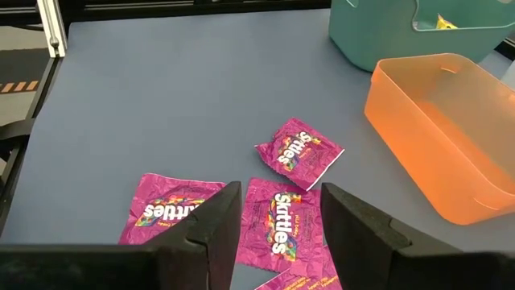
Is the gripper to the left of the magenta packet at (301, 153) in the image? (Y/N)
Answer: Y
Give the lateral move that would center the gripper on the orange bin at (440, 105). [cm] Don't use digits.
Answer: right by twenty-three centimetres
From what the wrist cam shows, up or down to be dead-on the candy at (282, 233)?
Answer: down
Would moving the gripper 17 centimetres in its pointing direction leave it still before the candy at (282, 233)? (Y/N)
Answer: N
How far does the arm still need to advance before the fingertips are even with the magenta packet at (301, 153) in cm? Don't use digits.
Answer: sixteen centimetres
